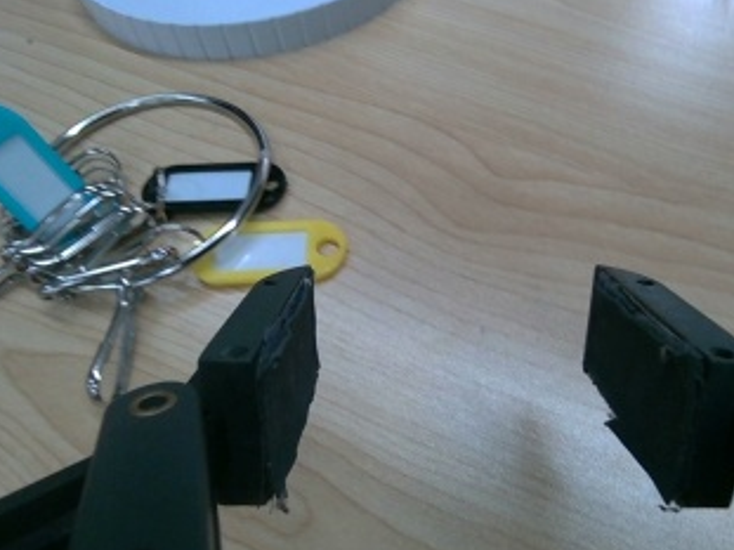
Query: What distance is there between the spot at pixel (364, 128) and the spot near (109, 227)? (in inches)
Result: 3.6
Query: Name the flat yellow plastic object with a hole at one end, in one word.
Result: Tag
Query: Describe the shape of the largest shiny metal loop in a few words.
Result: A round ring.
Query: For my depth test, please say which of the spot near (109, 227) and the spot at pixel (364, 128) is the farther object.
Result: spot at pixel (364, 128)
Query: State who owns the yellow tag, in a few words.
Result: Can't tell from the photo.
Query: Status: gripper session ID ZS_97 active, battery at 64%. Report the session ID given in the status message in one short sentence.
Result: The session ID is ZS_97.
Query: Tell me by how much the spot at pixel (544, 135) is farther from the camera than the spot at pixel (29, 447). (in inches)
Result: 1.5
